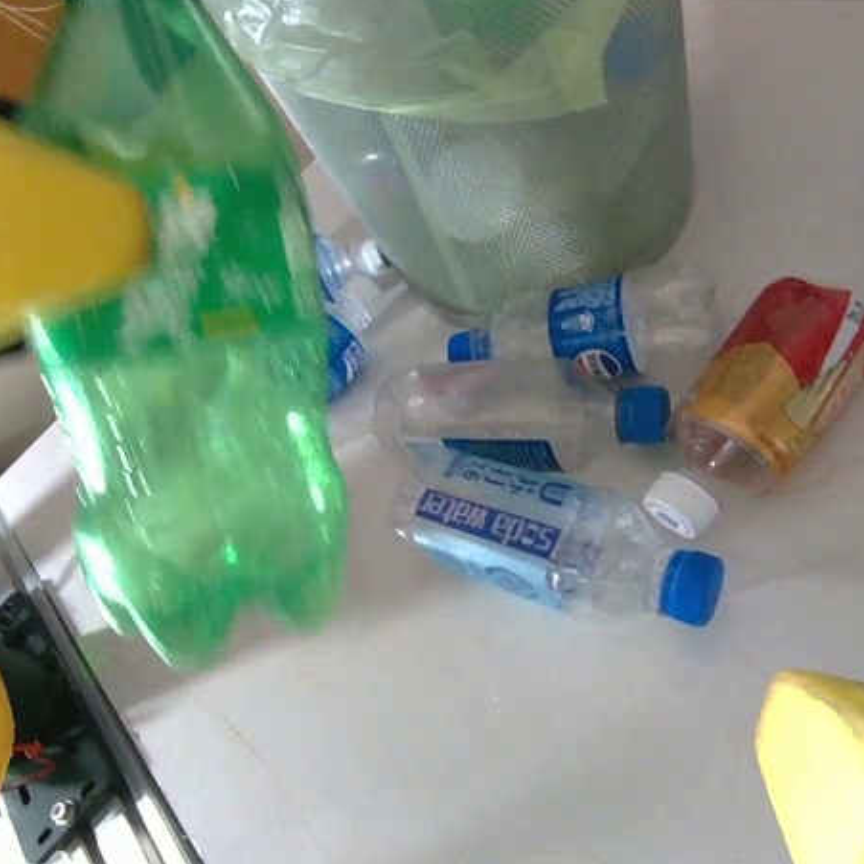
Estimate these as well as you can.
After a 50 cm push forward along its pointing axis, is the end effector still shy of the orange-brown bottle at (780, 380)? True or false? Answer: false
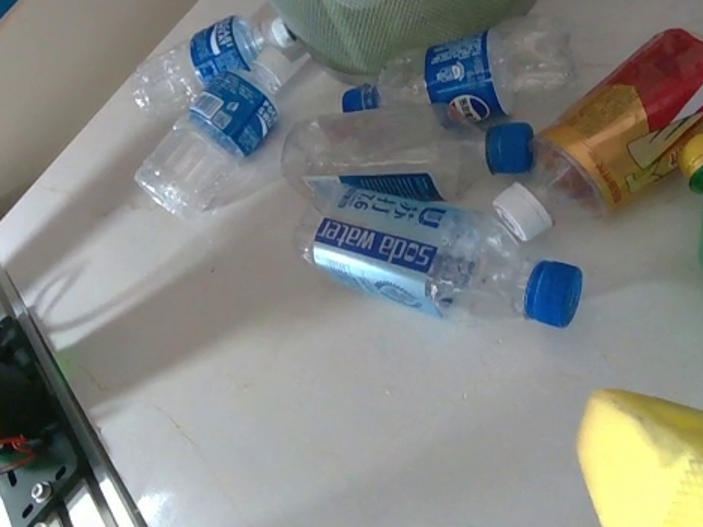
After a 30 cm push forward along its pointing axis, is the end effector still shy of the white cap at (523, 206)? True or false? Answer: false
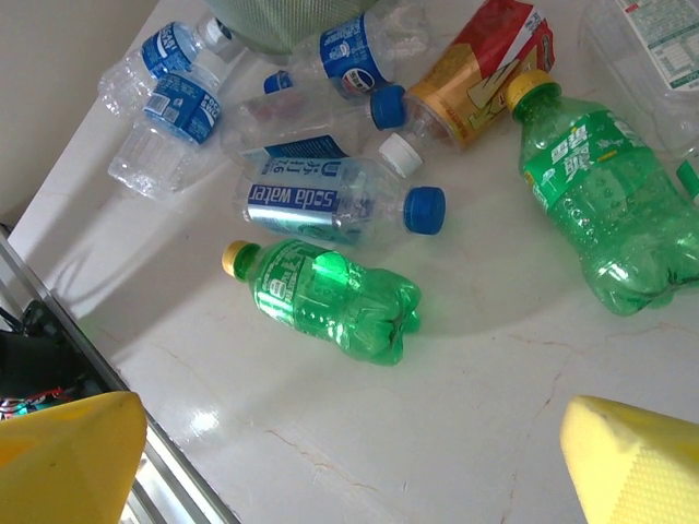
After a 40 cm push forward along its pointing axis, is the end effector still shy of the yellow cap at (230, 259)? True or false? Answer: false
